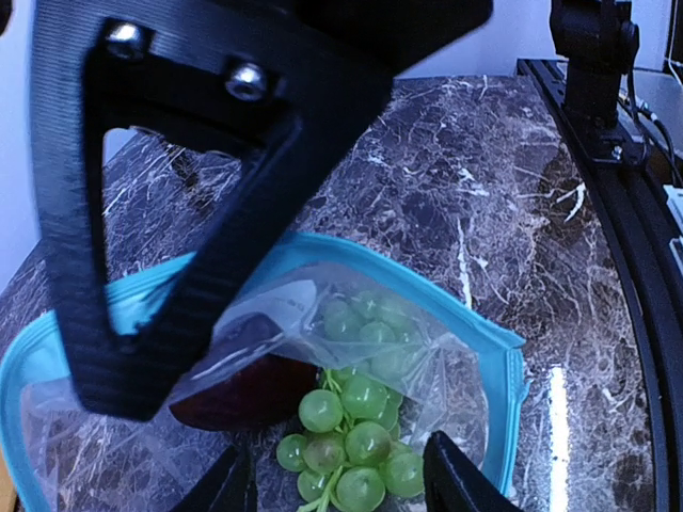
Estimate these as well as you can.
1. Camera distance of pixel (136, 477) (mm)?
Around 183 millimetres.
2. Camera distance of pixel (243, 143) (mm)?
Around 74 millimetres.
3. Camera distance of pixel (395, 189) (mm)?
Around 313 millimetres.
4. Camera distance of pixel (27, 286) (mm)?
Around 368 millimetres.
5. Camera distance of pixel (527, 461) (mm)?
Around 147 millimetres.
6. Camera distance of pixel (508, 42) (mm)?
Around 465 millimetres.
